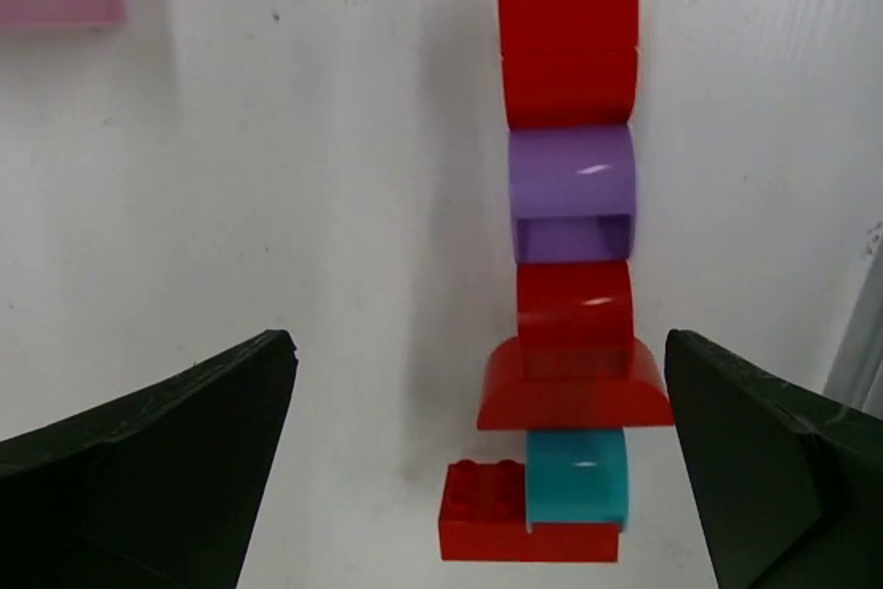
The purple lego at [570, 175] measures 31 mm across.
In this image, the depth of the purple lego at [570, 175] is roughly 155 mm.
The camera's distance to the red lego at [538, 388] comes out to 191 mm.
